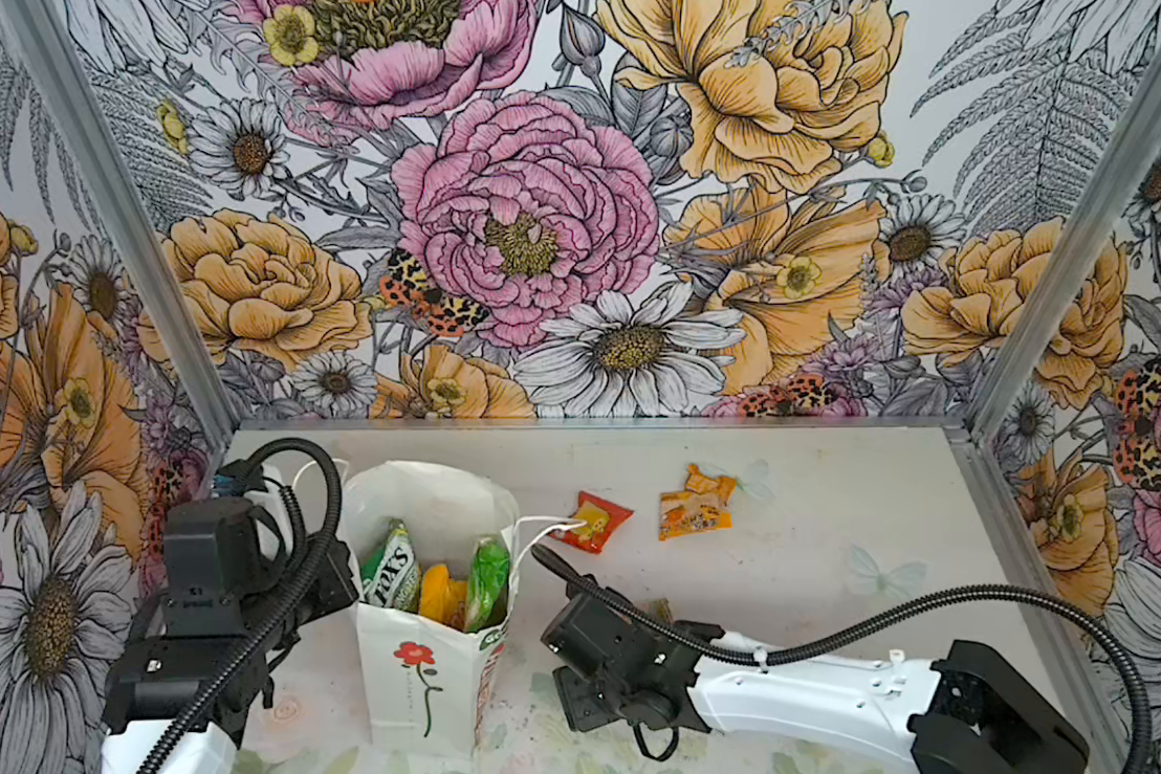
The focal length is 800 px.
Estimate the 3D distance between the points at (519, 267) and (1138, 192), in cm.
75.4
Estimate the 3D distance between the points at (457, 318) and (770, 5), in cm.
53.8
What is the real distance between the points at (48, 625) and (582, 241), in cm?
76.2
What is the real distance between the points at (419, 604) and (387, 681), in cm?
8.9
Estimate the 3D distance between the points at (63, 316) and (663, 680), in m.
0.762
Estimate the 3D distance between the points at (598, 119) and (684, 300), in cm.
27.2
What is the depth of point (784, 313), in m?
1.124
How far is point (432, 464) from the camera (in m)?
0.815
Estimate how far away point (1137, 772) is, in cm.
48.4
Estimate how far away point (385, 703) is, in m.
0.818
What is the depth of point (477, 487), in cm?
82.3
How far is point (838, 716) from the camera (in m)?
0.529
